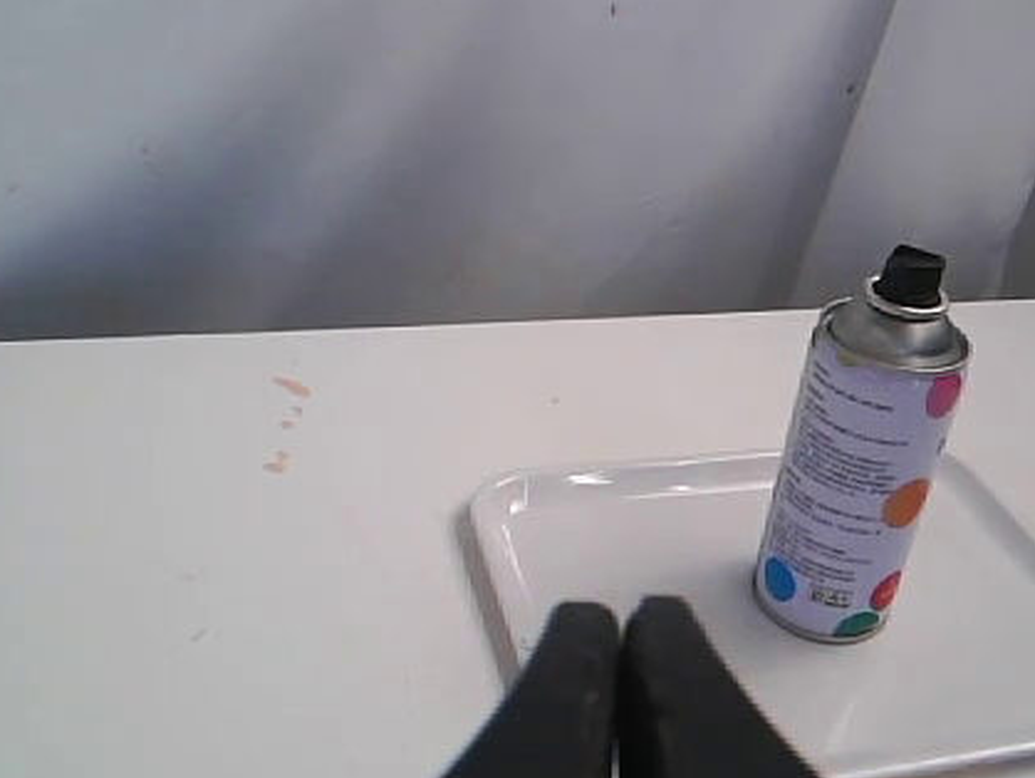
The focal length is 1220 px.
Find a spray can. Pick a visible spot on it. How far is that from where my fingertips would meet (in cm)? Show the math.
Where the fingertips would meet: pixel (631, 736), depth ≈ 12.0 cm
Spray can: pixel (862, 484), depth ≈ 48.7 cm
Ahead = object depth - fingertip depth = 48.7 - 12.0 = 36.7 cm
Right of the fingertips ≈ 9.7 cm
Down from the fingertips ≈ -0.3 cm
Straight-line distance = sqrt(ahead^2 + right^2 + down^2) = sqrt(36.7^2 + 9.7^2 + (-0.3)^2) = 38.0 cm
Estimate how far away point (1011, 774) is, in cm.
48.7
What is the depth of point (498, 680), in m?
0.497
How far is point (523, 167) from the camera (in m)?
0.867
